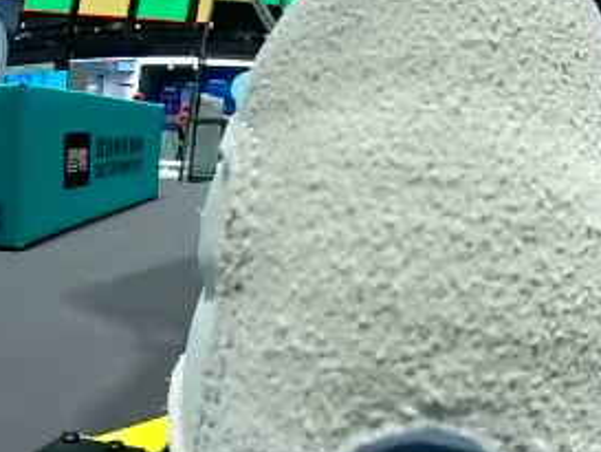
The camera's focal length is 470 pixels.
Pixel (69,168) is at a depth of seventeen inches.
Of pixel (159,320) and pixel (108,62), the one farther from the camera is pixel (108,62).
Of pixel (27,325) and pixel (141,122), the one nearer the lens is pixel (27,325).
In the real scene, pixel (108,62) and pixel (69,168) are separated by two hundred sixteen inches, point to point.
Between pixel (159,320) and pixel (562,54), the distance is nine inches.
